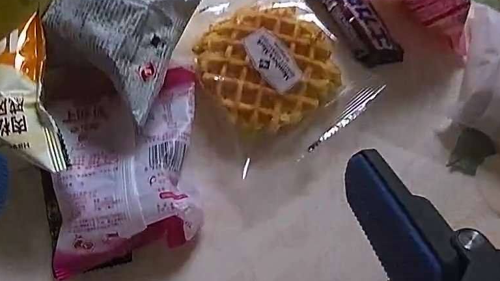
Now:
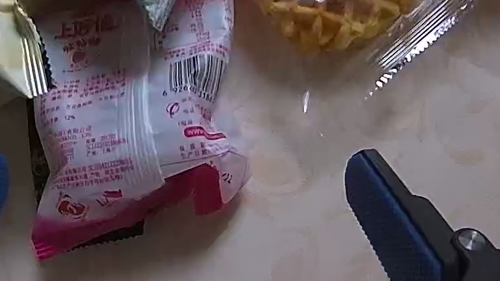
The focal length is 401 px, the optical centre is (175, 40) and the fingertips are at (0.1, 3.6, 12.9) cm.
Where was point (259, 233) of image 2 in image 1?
[212, 260]
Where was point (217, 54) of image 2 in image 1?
[181, 140]
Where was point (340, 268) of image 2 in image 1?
out of view
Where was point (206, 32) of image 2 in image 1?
[174, 122]
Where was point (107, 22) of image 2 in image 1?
[101, 111]
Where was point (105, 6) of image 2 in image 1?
[100, 99]
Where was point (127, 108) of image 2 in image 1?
[120, 178]
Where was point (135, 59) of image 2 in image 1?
[124, 141]
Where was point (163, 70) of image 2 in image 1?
[144, 151]
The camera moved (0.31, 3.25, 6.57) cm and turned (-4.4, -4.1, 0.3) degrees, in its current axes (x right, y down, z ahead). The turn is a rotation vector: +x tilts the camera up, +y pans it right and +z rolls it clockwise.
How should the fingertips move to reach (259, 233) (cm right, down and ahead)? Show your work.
Same point in image 1: (212, 260)
Lens distortion: too large to triangulate
Depth ≈ 14.2 cm
Right of the camera ≈ 3.3 cm
Down from the camera ≈ 7.6 cm
Offset = (right, down, depth) − fingertips = (3.3, 7.6, 14.2) − (0.1, 3.6, 12.9) = (3.2, 4.0, 1.3) cm
Would the fingertips close on that exact spot? no
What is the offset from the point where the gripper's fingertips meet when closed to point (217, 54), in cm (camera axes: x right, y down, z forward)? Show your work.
Same point in image 1: (181, 140)
Lens distortion: small
Without the rotation = (181, 140) rotated by (4.4, 4.1, -0.3) degrees = (210, 108)
Parallax in y = 108 − 54 = 54 px
Pixels from centre = 108 − 40 = 68 px
Depth = (focal length × move down − pixels from centre × move ahead) / parallax = (401 × 3.25 − 68 × 6.57) / 54 = (1303.25 − 446.76) / 54 = 856.49 / 54 = 15.9 cm
Right of the camera = (x − centre x) × depth / focal length = (217 − 175) × 15.9 / 401 = 1.7 cm
Down from the camera = (y − centre y) × depth / focal length = (54 − 40) × 15.9 / 401 = 0.6 cm
Offset = (right, down, depth) − fingertips = (1.7, 0.6, 15.9) − (0.1, 3.6, 12.9) = (1.6, -3.0, 3.0) cm
Would the fingertips close on that exact spot? no
